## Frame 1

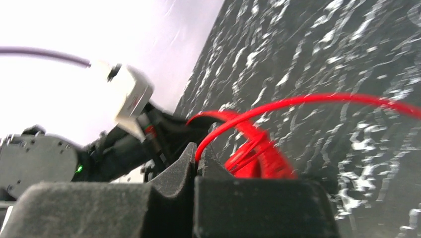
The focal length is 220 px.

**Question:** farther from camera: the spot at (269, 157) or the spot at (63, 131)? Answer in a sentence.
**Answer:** The farther one is the spot at (63, 131).

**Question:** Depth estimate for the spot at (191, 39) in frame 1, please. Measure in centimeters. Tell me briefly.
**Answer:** 76.5cm, roughly.

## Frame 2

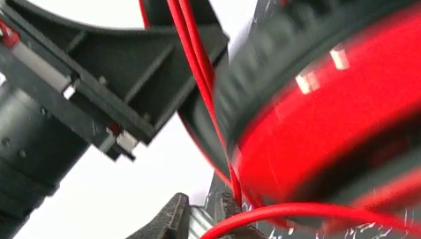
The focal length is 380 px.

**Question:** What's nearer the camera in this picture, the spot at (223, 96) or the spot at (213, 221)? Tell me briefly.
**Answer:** The spot at (223, 96), by the look of it.

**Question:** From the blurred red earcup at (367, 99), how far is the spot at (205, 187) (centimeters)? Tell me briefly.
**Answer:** Estimated: 73.1cm.

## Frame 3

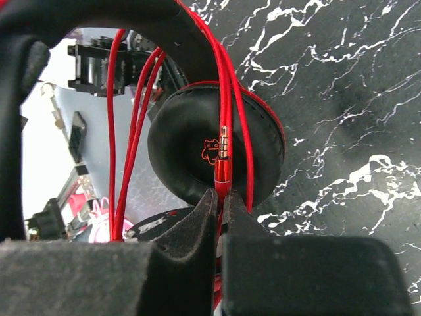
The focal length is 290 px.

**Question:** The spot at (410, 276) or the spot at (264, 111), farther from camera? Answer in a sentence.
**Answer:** The spot at (410, 276) sits farther back.

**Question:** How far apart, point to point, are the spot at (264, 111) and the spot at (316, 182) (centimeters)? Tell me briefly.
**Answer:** Around 19.7cm.

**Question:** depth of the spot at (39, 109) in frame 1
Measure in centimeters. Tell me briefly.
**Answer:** Around 67.0cm.

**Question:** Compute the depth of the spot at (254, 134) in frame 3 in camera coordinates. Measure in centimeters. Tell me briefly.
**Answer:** Looks like 17.3cm.

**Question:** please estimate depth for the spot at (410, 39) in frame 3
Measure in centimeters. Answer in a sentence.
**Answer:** That's 24.8cm.

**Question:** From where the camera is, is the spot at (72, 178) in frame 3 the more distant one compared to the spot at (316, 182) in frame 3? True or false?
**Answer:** True

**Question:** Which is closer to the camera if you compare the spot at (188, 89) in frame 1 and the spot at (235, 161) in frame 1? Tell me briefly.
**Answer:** The spot at (235, 161) in frame 1.

